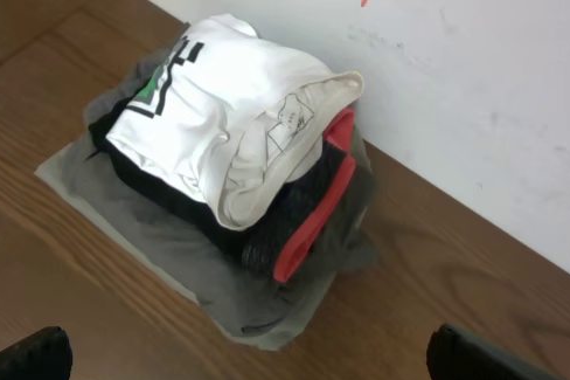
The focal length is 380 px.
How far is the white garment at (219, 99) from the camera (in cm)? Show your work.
Real span ≈ 18.0 cm
Endpoints: (166, 62), (312, 165)
Apparent span = sqrt((312 - 166)^2 + (165 - 62)^2) = 179 px
Depth = focal length * real span / apparent span = 380 * 18.0 / 179 = 38.2 cm
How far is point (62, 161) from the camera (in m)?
0.416
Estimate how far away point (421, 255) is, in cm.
46.9
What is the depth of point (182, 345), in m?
0.388
